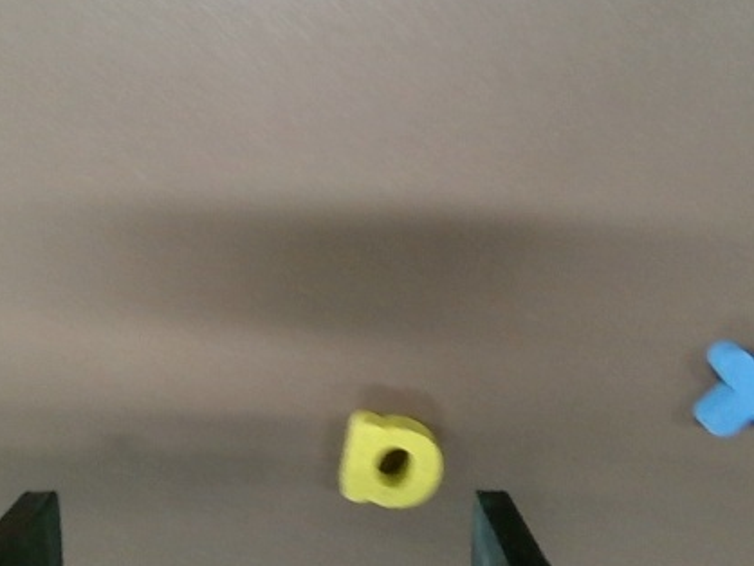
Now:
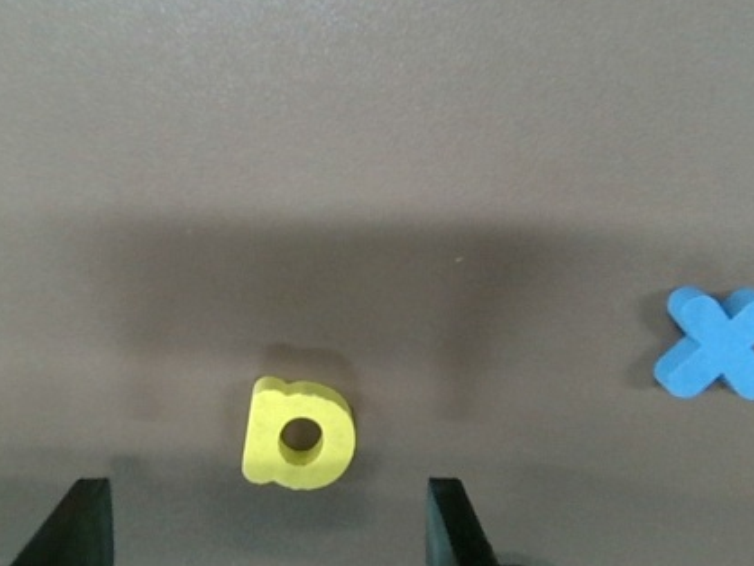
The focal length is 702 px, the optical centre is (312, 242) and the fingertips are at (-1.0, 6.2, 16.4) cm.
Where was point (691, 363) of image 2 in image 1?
[727, 406]
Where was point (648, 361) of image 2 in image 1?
[689, 402]
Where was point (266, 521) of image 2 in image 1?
[359, 533]
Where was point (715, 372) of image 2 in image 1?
[747, 414]
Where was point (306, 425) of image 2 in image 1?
[397, 452]
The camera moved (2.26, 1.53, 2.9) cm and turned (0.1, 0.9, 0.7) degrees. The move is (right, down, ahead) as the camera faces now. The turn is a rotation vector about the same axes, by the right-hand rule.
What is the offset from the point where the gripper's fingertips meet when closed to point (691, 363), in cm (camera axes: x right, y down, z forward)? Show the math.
Same point in image 1: (727, 406)
Lens distortion: small
Without the rotation = (727, 406) rotated by (-0.1, -0.9, -0.7) degrees = (714, 401)
Disparity in y = 401 − 363 = 38 px
Pixels from centre = 401 − 242 = 159 px
Depth = (focal length × move down − pixels from centre × move ahead) ÷ disparity = (702 × 1.53 − 159 × 2.9) ÷ 38 = (1074.06 − 461.1) ÷ 38 = 612.96 ÷ 38 = 16.1 cm
Right of the camera = (x − centre x) × depth ÷ focal length = (691 − 312) × 16.1 ÷ 702 = 8.7 cm
Down from the camera = (y − centre y) × depth ÷ focal length = (363 − 242) × 16.1 ÷ 702 = 2.8 cm
Offset = (right, down, depth) − fingertips = (8.7, 2.8, 16.1) − (-1.0, 6.2, 16.4) = (9.7, -3.4, -0.3) cm
Between the fingers? no
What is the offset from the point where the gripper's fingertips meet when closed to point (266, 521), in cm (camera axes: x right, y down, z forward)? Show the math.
Same point in image 1: (359, 533)
Lens distortion: small
Without the rotation = (359, 533) rotated by (-0.1, -0.9, -0.7) degrees = (352, 534)
Disparity in x = 352 − 266 = 86 px
Pixels from centre = 352 − 312 = 40 px
Depth = (focal length × move right − pixels from centre × move ahead) ÷ disparity = (702 × 2.26 − 40 × 2.9) ÷ 86 = (1586.52 − 116) ÷ 86 = 1470.52 ÷ 86 = 17.1 cm
Right of the camera = (x − centre x) × depth ÷ focal length = (266 − 312) × 17.1 ÷ 702 = -1.1 cm
Down from the camera = (y − centre y) × depth ÷ focal length = (521 − 242) × 17.1 ÷ 702 = 6.8 cm
Offset = (right, down, depth) − fingertips = (-1.1, 6.8, 17.1) − (-1.0, 6.2, 16.4) = (-0.1, 0.6, 0.7) cm
Between the fingers? maybe
